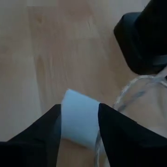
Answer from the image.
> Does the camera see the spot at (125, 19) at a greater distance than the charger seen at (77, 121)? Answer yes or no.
Yes.
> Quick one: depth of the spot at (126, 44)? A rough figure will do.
Around 19 cm.
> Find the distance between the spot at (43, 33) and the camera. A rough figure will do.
Around 18 cm.
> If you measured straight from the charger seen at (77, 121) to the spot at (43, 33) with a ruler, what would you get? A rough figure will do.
Around 12 cm.
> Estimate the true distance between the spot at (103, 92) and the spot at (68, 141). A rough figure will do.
Around 6 cm.
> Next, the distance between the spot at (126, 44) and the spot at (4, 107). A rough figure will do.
Around 15 cm.
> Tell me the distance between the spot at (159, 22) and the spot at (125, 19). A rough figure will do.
Around 5 cm.
